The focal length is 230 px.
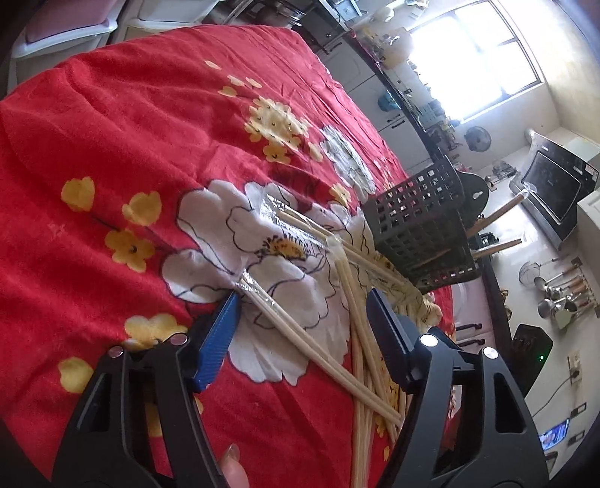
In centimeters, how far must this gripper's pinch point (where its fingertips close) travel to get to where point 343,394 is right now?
7.8

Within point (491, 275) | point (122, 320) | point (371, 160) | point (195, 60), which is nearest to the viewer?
point (122, 320)

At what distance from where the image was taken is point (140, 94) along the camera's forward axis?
100mm

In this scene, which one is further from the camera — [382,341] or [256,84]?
[256,84]

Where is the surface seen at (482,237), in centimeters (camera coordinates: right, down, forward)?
(115.2, -1.0, 112.2)

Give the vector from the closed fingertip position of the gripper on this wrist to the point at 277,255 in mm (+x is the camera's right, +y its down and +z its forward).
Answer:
(-13, -25, 7)

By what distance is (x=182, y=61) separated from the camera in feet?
0.415

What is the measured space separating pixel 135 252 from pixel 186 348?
0.149ft

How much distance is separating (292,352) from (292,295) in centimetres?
3.5

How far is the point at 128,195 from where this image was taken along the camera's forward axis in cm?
7.9

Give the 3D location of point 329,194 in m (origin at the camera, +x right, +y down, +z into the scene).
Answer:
(0.027, -0.041, 0.207)

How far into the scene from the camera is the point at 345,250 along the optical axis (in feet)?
0.637

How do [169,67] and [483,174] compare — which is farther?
[483,174]

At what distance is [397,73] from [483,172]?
1.354m

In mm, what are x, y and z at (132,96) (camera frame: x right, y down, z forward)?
(-105, -90, 95)

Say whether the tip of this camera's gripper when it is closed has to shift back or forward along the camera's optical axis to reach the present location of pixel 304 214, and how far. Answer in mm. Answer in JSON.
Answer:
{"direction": "forward", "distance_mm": 41}

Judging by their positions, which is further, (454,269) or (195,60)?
(454,269)

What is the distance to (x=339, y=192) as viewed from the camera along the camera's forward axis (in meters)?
0.232

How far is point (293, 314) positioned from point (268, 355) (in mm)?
32

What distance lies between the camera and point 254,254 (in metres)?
0.126

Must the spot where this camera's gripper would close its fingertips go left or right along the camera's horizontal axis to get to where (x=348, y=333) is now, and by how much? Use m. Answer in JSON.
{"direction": "right", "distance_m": 0.038}

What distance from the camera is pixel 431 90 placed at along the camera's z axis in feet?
5.631

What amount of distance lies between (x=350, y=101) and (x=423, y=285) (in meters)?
0.470

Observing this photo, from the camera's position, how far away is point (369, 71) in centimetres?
140.0

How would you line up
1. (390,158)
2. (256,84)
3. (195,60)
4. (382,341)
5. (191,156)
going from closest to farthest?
1. (382,341)
2. (191,156)
3. (195,60)
4. (256,84)
5. (390,158)

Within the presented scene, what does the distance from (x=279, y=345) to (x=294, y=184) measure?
12.4cm

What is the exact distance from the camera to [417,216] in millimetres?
211
